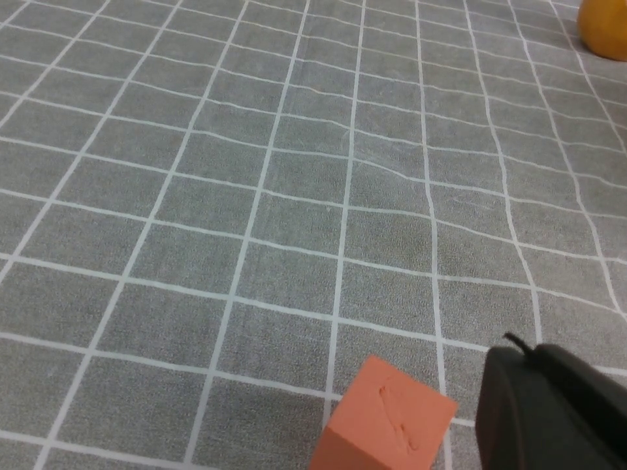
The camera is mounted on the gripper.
- Which is at a greater distance from the camera, the orange cube at (389, 418) or point (475, 61)? Format: JSON
- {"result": "point (475, 61)"}
- What's the distance to point (87, 202) from the camera position in cm? Format: JSON
- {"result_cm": 28.5}
- Find the distance between point (227, 290) and the camera. Give it in cm. Format: JSON
- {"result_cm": 26.4}
